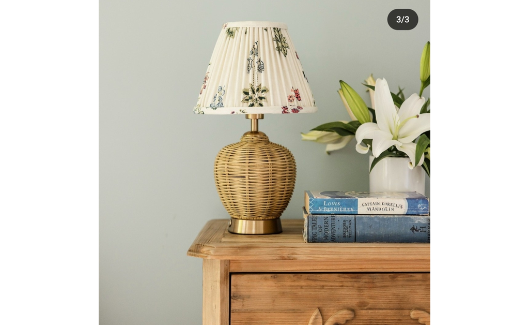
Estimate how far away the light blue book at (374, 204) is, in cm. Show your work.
Edge pixels: (304, 202), (429, 202)
True size ≈ 25.0 cm
Size in pixels = 429 - 304 = 125 px
Focal length ≈ 420 px
Distance = focal length * true size / size in pixels = 420 * 25.0 / 125 = 84.0 cm
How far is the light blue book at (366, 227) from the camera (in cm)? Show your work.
Edge pixels: (303, 225), (430, 233)
True size ≈ 25.3 cm
Size in pixels = sqrt((430 - 303)^2 + (233 - 225)^2) = 127 px
Distance = focal length * true size / size in pixels = 420 * 25.3 / 127 = 83.7 cm
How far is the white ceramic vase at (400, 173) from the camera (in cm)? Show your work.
Edge pixels: (369, 173), (425, 176)
True size ≈ 13.3 cm
Size in pixels = sqrt((425 - 369)^2 + (176 - 173)^2) = 56 px
Distance = focal length * true size / size in pixels = 420 * 13.3 / 56 = 99.8 cm
